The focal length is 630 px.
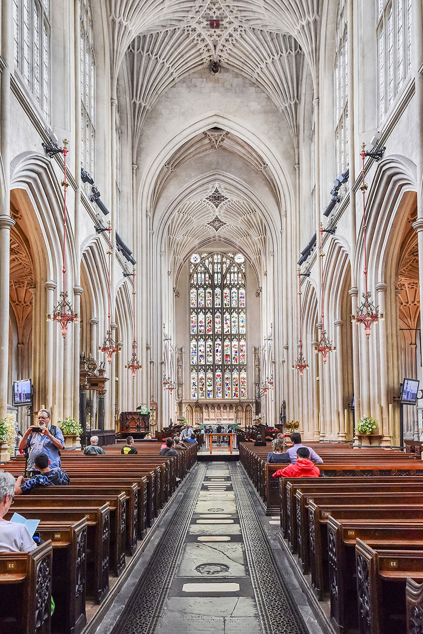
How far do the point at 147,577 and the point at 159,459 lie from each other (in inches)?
210

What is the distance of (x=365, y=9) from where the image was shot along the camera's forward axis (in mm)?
15555

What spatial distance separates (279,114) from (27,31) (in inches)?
674

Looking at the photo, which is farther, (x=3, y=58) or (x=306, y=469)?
(x=3, y=58)

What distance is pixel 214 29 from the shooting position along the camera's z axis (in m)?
26.1

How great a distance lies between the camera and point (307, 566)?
531cm

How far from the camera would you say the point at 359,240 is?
51.8 feet

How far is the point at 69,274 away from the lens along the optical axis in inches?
618

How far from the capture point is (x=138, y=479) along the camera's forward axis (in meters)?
6.72

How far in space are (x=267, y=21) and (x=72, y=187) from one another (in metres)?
13.1

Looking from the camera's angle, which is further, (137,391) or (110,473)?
(137,391)

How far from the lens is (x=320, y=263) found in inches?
832

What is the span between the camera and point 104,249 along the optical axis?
20.3 m

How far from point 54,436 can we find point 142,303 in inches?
870

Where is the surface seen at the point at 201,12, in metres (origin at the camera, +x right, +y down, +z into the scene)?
(-0.41, -12.16, 25.03)

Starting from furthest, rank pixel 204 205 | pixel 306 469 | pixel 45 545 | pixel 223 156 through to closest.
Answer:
pixel 204 205 → pixel 223 156 → pixel 306 469 → pixel 45 545

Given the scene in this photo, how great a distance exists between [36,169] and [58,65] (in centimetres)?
382

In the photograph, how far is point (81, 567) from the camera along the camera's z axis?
3.96m

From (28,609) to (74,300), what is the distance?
13449 mm

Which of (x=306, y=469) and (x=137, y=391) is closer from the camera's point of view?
(x=306, y=469)

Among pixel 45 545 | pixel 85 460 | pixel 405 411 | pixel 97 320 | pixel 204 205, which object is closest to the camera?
pixel 45 545

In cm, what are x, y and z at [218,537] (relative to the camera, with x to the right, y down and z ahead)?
(8, 266, 757)

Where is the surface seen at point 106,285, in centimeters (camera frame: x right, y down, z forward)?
(-348, -106, 2072)
